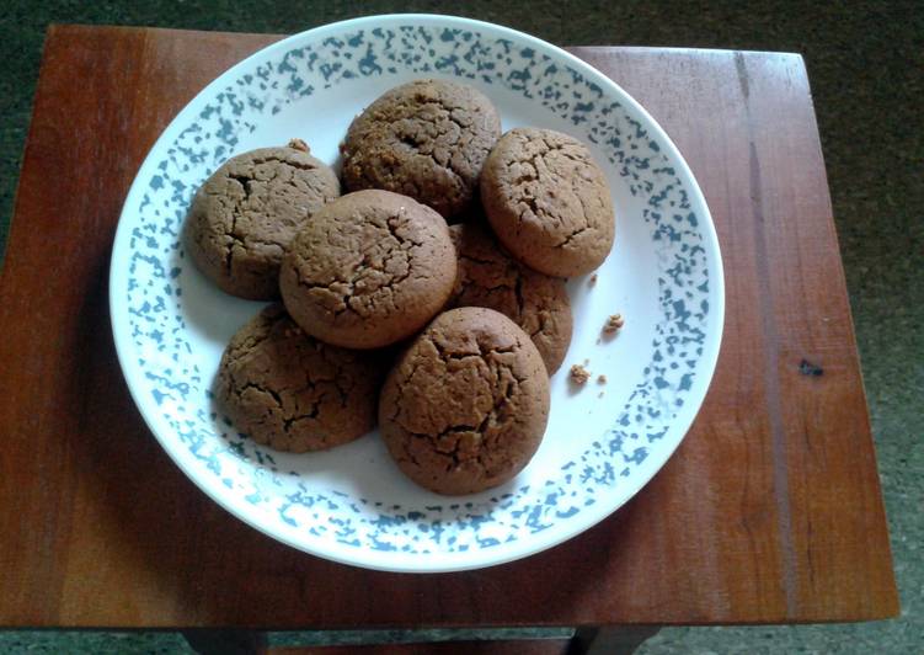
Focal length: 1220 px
Is the width of the stack of cookie seen at (406, 283) above 0.06 m? (yes/no) yes
teleop here, will the white ceramic plate seen at (366, 473) fit between the pads at 0.36 m open? (yes/no) yes
From this photo, how wide is the round cookie seen at (465, 403) in metres? Digits only. 0.063
Quick check: width of the speckled plate rim seen at (415, 560) in metres? Digits only. 0.211
What distance is the white ceramic plate seen at (366, 473) from the camera at in metres? Digits only. 0.423
